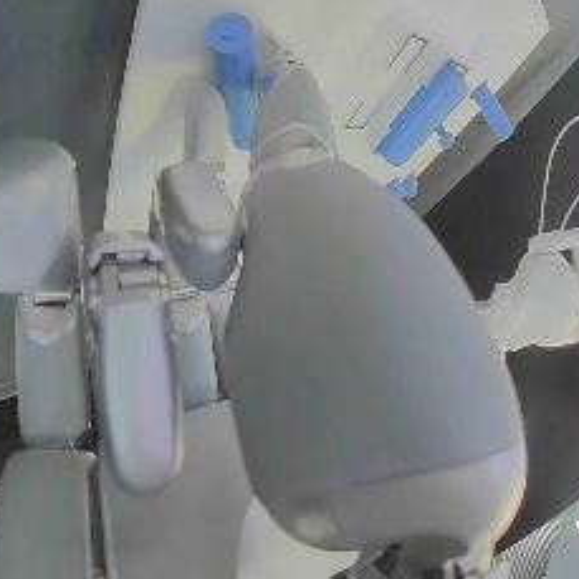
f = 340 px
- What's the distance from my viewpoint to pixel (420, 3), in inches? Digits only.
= 5.2
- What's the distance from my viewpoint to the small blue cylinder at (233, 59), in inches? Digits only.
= 3.7
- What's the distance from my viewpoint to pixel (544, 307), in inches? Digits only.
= 13.0
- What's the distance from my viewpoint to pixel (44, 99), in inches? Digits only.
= 3.2
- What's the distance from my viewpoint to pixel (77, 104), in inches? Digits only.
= 3.6
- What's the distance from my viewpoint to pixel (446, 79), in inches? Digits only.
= 6.2
